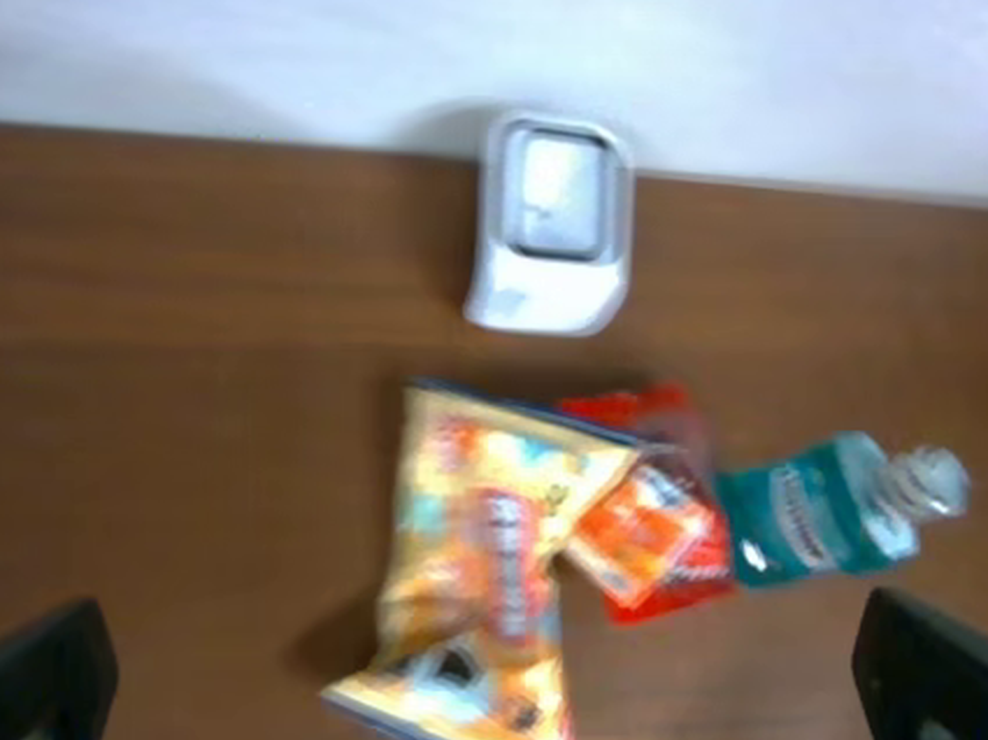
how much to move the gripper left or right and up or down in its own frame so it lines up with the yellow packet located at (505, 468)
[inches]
Right 0.3 inches, then down 6.5 inches.
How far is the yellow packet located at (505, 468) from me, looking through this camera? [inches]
16.7 inches.
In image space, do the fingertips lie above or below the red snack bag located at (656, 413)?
Below.
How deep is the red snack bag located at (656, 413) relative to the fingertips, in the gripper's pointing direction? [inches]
14.0 inches.
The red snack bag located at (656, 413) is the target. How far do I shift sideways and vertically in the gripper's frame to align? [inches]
Right 4.2 inches, then down 6.7 inches.
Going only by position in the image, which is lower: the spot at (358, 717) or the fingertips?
The spot at (358, 717).
